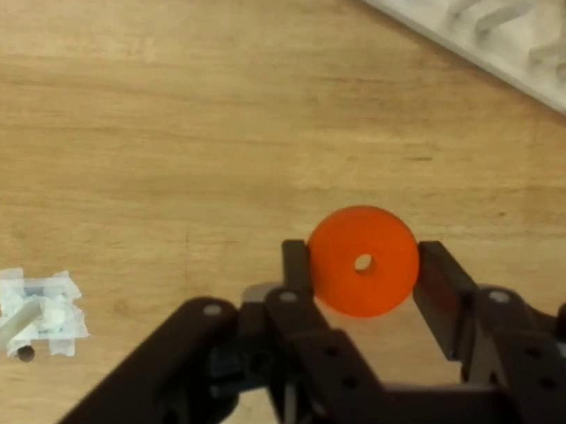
1. How far does the camera sit from point (x=396, y=380), in metres? Digits only.
0.257
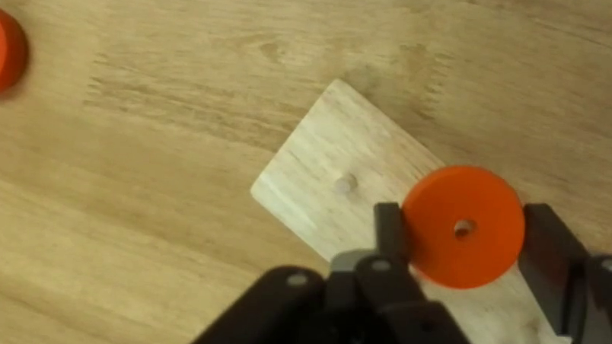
2. How far does the camera sit from the orange disc near (x=479, y=260), in metres? Digits only.
0.160
